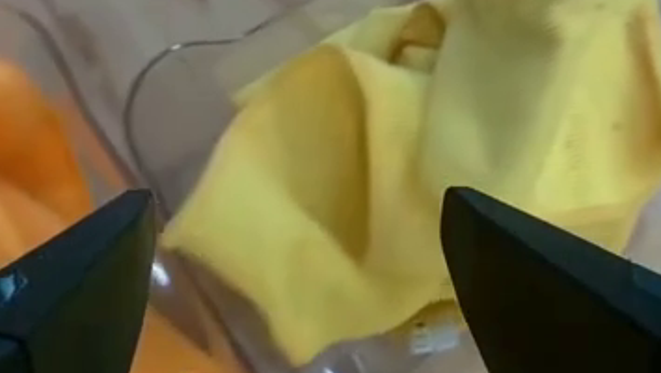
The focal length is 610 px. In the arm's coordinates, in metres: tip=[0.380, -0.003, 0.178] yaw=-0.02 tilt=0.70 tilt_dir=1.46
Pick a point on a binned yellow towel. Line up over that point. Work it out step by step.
Binned yellow towel: at (503, 86)
Spot straight below the gripper: (271, 269)
Offset right in the picture ~ 0.080 m
Offset up in the picture ~ 0.061 m
Picture right, in the arm's axes = (cos(yaw), sin(yaw)) = (cos(-0.02), sin(-0.02)) = (1.000, -0.020)
Picture up, in the arm's axes = (-sin(yaw), cos(yaw)) = (0.020, 1.000)
Move = offset right * picture right + offset up * picture up = 0.080 * (1.000, -0.020) + 0.061 * (0.020, 1.000) = (0.081, 0.059) m
New position = tip + move = (0.380, -0.003) + (0.081, 0.059) = (0.461, 0.056) m
Length of the move = sqrt(0.081**2 + 0.059**2) = 0.100 m
Lined up before the move (within 0.02 m)? 0.100 >= 0.02, so no
